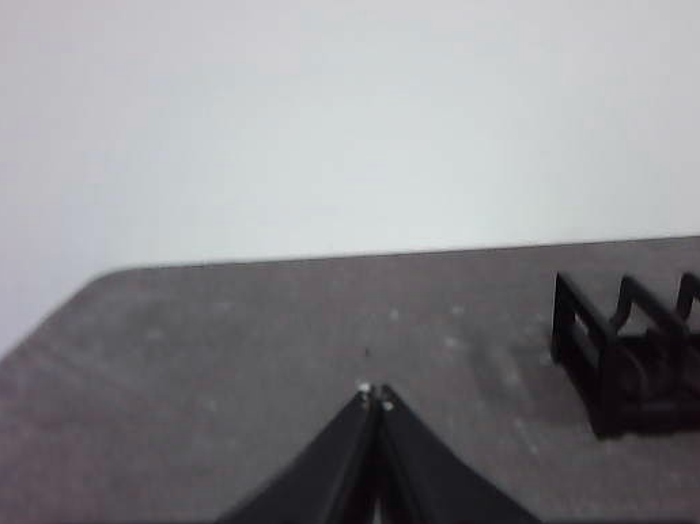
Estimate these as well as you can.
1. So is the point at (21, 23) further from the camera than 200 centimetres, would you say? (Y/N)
N.
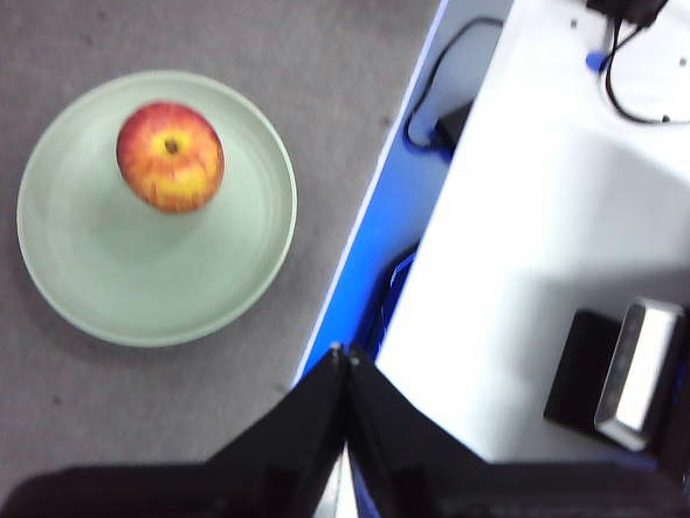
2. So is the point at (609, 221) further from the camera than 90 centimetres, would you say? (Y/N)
N.
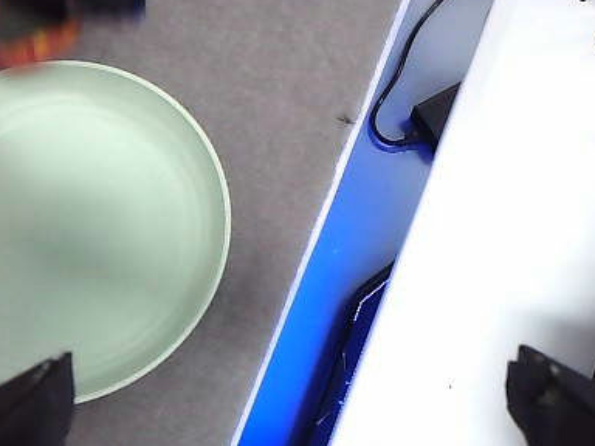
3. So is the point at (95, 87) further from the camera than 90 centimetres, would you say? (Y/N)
N.
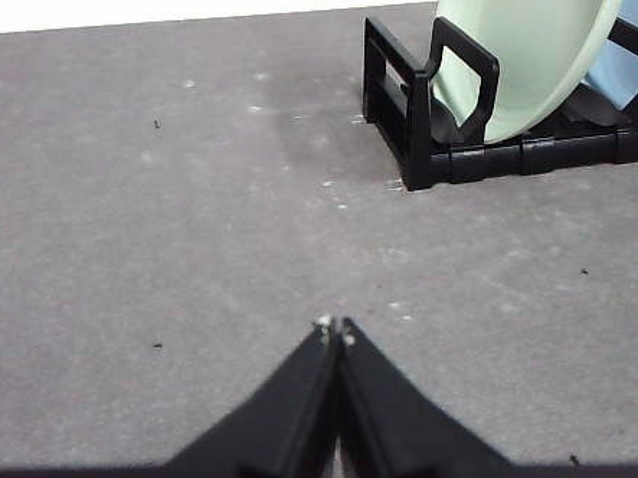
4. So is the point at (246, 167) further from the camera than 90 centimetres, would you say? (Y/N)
N.
